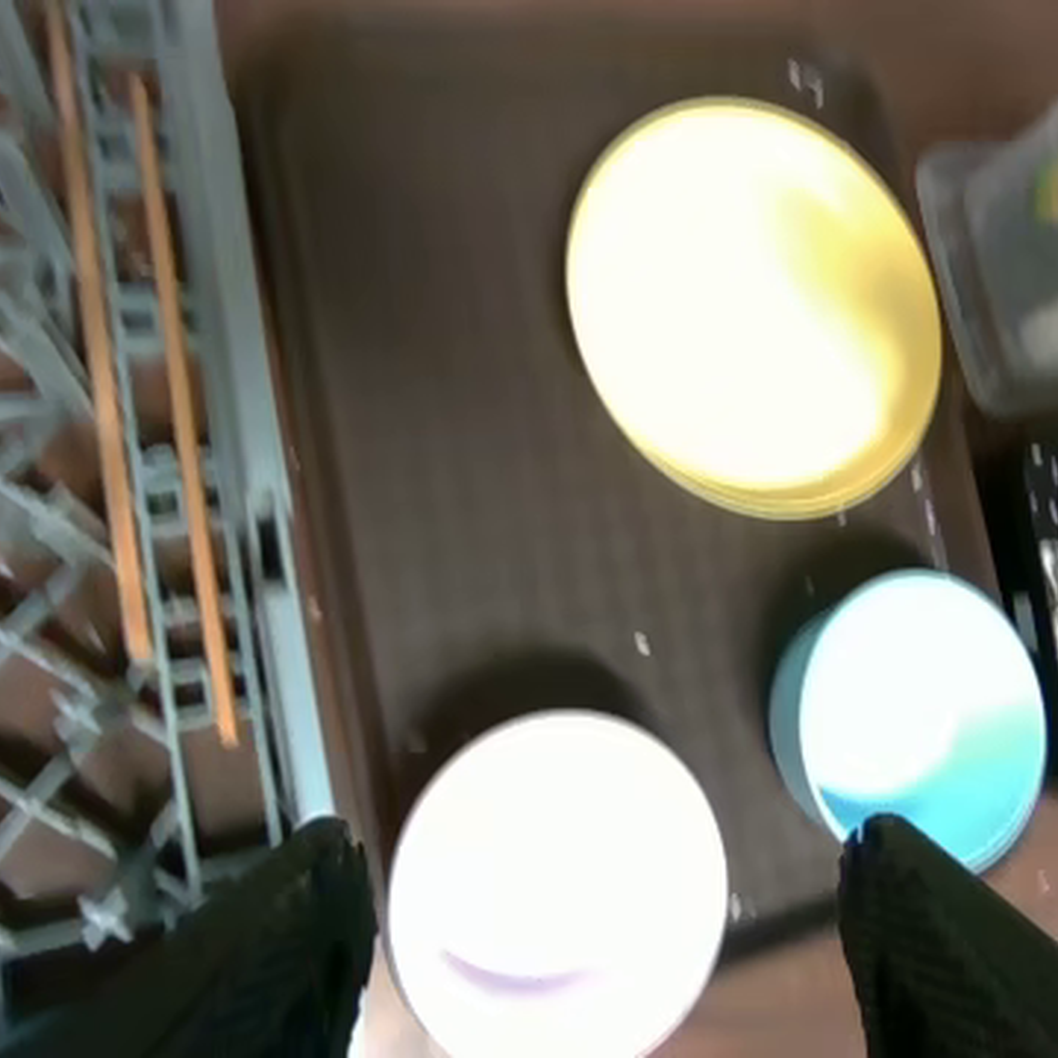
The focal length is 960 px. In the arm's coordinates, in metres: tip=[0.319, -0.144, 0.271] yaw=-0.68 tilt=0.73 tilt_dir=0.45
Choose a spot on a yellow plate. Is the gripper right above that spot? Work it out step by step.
Yellow plate: at (753, 310)
Going straight down, the gripper lands at: (323, 753)
Error right in the picture ≈ 0.177 m
Error up in the picture ≈ 0.197 m
Picture right, in the arm's axes = (cos(yaw), sin(yaw)) = (cos(-0.68), sin(-0.68)) = (0.778, -0.629)
Picture up, in the arm's axes = (-sin(yaw), cos(yaw)) = (0.629, 0.778)
Move = error right · picture right + error up · picture up = 0.177 · (0.778, -0.629) + 0.197 · (0.629, 0.778) = (0.262, 0.042) m
Target = tip + move = (0.319, -0.144) + (0.262, 0.042) = (0.581, -0.102) m
Distance to move = √(0.262² + 0.042²) = 0.265 m
Lined up (within 0.02 m)? 0.265 ≥ 0.02, so no
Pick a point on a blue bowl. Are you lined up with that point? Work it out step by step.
Blue bowl: at (903, 692)
Going straight down, the gripper lands at: (323, 753)
Error right in the picture ≈ 0.252 m
Error up in the picture ≈ 0.027 m
Picture right, in the arm's axes = (cos(yaw), sin(yaw)) = (cos(-0.68), sin(-0.68)) = (0.778, -0.629)
Picture up, in the arm's axes = (-sin(yaw), cos(yaw)) = (0.629, 0.778)
Move = error right · picture right + error up · picture up = 0.252 · (0.778, -0.629) + 0.027 · (0.629, 0.778) = (0.213, -0.138) m
Target = tip + move = (0.319, -0.144) + (0.213, -0.138) = (0.532, -0.282) m
Distance to move = √(0.213² + (-0.138)²) = 0.254 m
Lined up (within 0.02 m)? 0.254 ≥ 0.02, so no
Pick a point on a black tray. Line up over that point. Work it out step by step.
Black tray: at (533, 583)
Going straight down, the gripper lands at: (323, 753)
Error right in the picture ≈ 0.077 m
Error up in the picture ≈ 0.066 m
Picture right, in the arm's axes = (cos(yaw), sin(yaw)) = (cos(-0.68), sin(-0.68)) = (0.778, -0.629)
Picture up, in the arm's axes = (-sin(yaw), cos(yaw)) = (0.629, 0.778)
Move = error right · picture right + error up · picture up = 0.077 · (0.778, -0.629) + 0.066 · (0.629, 0.778) = (0.101, 0.003) m
Target = tip + move = (0.319, -0.144) + (0.101, 0.003) = (0.420, -0.141) m
Distance to move = √(0.101² + 0.003²) = 0.101 m
Lined up to begin with (within 0.02 m)? 0.101 ≥ 0.02, so no
